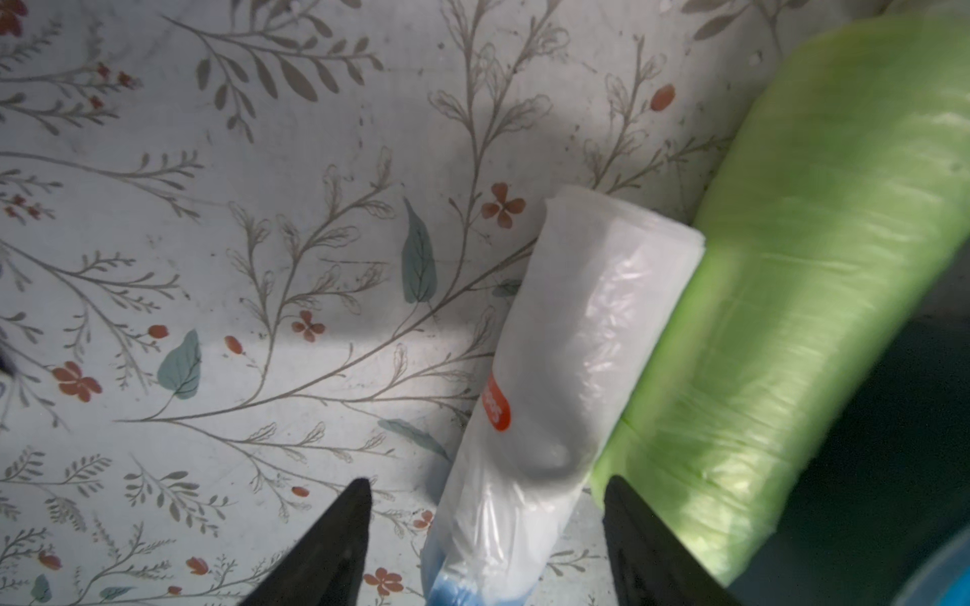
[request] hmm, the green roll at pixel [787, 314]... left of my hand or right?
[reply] right
